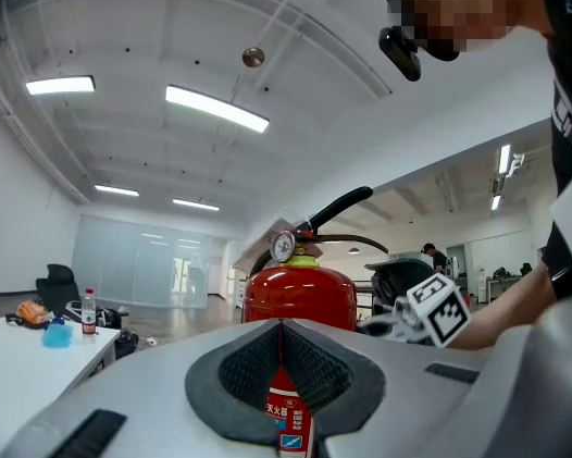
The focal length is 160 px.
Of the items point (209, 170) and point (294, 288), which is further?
point (209, 170)

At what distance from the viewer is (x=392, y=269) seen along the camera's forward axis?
0.505 m

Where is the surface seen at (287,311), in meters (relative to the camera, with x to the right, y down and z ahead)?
(0.002, 0.076, 0.140)

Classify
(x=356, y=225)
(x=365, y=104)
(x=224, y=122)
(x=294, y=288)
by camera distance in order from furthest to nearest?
(x=356, y=225)
(x=224, y=122)
(x=365, y=104)
(x=294, y=288)

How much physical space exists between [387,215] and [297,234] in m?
6.317

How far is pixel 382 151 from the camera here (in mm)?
1869

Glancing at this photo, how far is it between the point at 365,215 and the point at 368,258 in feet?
4.979

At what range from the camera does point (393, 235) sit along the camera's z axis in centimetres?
540.7

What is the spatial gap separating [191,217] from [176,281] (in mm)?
2134

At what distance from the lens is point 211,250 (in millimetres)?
5588

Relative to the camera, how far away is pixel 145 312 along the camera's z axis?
293.6 centimetres

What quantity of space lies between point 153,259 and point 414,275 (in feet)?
18.617

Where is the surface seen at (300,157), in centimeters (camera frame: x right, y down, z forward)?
(31.8, -154.1, 338.2)

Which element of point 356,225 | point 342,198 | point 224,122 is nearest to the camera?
point 342,198

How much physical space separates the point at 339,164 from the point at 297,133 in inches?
45.22

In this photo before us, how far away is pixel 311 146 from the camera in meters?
3.108

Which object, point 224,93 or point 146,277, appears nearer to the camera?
point 224,93

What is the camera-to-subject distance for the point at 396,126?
5.584 ft

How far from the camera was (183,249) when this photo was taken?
15.320 feet

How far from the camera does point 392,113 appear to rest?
1.746 metres

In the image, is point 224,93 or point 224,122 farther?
point 224,122

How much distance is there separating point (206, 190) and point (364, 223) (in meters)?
5.564

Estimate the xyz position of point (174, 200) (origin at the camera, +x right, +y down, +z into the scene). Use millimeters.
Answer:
(-2900, -772, 3774)
